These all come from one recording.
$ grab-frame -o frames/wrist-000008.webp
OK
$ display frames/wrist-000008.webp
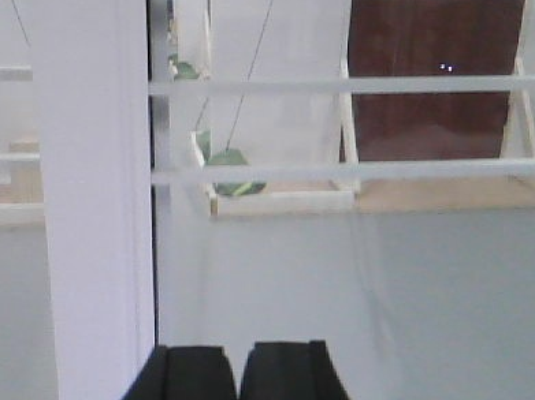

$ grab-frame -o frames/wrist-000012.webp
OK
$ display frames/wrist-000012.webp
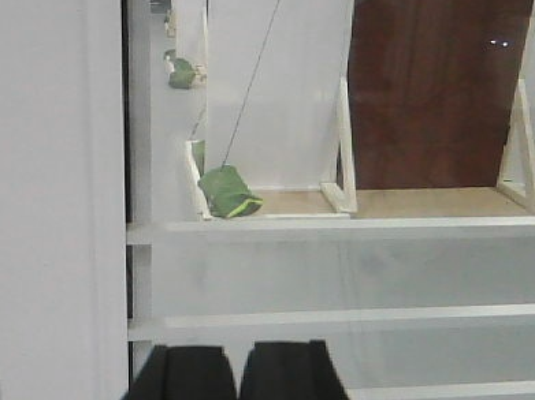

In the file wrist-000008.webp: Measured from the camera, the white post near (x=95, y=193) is 48.1 cm away.
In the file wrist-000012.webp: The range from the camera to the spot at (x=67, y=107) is 35.5 cm.
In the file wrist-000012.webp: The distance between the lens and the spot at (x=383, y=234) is 43.0 cm.
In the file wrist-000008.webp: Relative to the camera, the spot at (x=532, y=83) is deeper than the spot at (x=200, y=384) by 43.1 cm.
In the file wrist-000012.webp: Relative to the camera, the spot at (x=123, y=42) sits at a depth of 35.2 cm.
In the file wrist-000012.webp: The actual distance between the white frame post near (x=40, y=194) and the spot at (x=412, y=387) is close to 26.9 cm.
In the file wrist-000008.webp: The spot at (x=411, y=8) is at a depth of 54.2 cm.
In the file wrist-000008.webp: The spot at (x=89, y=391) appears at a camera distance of 54.2 cm.
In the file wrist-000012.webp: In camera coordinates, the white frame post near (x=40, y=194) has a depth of 37.7 cm.
